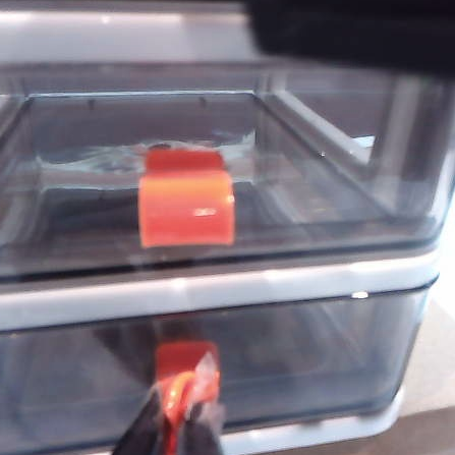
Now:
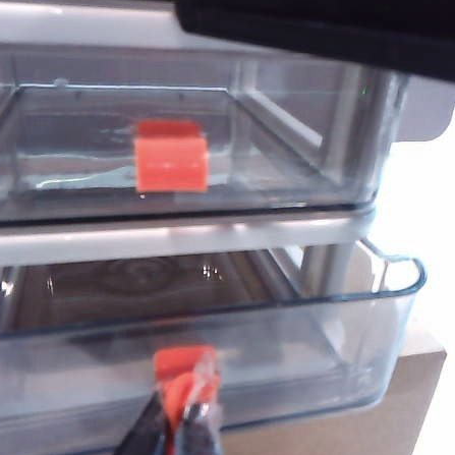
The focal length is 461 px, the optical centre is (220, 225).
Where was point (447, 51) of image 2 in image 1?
on the gripper
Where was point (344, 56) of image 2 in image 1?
on the gripper
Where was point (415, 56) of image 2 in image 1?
on the gripper
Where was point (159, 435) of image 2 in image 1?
on the gripper
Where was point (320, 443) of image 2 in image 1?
out of view
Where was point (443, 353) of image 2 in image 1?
out of view
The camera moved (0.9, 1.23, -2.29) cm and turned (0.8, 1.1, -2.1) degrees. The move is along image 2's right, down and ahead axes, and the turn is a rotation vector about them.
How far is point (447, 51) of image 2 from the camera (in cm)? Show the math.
In image 1: it moves with the camera, so can't triangulate
Depth ≈ 6.7 cm
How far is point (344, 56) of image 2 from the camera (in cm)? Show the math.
In image 1: it moves with the camera, so can't triangulate
Depth ≈ 8.0 cm
